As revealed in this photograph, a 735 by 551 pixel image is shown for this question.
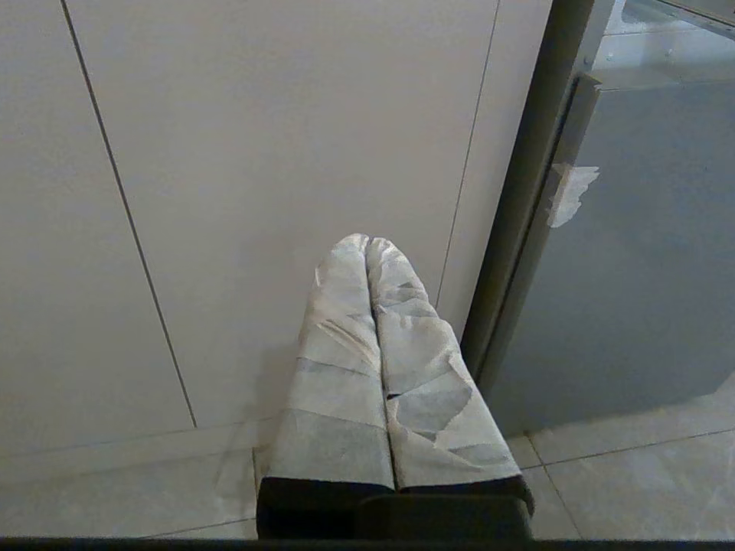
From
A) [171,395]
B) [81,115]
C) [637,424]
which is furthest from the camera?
[637,424]

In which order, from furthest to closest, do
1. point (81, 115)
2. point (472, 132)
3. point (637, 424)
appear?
point (637, 424) → point (472, 132) → point (81, 115)

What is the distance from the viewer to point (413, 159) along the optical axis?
749 mm

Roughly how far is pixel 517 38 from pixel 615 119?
0.165 metres

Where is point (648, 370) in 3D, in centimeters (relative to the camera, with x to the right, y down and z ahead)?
(61.6, 21.1, 114.9)

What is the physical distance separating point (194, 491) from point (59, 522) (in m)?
0.289

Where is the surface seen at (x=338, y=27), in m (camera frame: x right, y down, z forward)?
(-0.036, -0.299, 0.596)

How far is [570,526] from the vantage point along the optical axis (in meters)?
1.055

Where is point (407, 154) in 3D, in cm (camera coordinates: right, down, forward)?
(5.7, -17.9, 74.0)

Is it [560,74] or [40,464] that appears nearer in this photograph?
[560,74]

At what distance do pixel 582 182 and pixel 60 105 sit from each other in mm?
700

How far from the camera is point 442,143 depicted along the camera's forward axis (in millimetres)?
744

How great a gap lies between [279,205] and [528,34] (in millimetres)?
408

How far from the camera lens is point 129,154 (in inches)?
24.86

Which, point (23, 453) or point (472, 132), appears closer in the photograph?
point (472, 132)

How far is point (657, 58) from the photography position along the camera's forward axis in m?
0.709

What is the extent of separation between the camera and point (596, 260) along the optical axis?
85.6 cm

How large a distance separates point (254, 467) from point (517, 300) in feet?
2.188

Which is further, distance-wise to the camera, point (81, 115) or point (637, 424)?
point (637, 424)

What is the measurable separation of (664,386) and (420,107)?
37.17 inches

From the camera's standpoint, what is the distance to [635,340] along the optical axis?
105.3 centimetres

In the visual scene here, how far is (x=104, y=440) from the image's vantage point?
102.6 centimetres

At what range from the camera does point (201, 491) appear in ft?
3.487
